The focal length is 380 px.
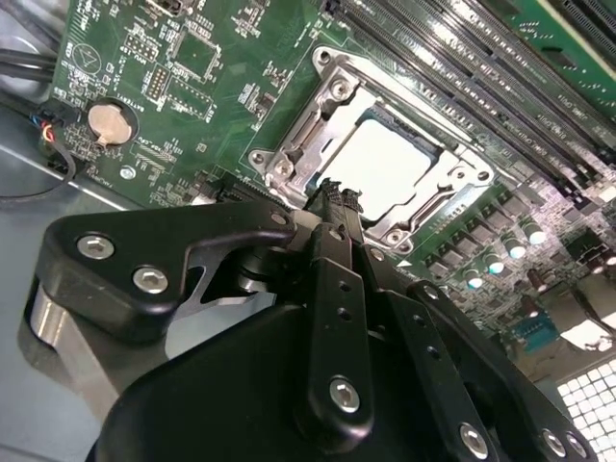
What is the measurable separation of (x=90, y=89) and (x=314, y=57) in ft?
0.337

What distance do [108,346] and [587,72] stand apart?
16.7cm

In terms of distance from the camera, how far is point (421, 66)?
0.153 metres

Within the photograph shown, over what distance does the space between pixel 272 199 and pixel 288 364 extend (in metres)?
0.137

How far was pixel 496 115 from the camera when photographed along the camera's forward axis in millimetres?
165

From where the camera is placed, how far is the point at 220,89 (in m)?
0.168

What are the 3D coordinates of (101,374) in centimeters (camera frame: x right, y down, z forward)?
(-3.4, 2.4, 6.3)

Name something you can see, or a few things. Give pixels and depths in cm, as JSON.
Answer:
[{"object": "green motherboard", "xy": [222, 87], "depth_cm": 16.7}, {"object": "cpu cover", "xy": [294, 135], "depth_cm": 17.3}]

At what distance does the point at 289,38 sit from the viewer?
153 mm

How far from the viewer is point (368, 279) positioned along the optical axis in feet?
0.367

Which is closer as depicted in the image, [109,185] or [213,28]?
[213,28]

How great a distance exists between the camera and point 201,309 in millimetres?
98

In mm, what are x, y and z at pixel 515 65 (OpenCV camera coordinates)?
(84, -65, 151)

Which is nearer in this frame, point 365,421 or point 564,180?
point 365,421

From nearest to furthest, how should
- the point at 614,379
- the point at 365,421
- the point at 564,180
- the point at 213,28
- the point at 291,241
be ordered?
the point at 365,421
the point at 291,241
the point at 213,28
the point at 564,180
the point at 614,379

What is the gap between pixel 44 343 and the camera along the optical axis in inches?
2.94

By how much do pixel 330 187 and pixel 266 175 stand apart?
4.2 centimetres

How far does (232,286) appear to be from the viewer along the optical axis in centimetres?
10.7
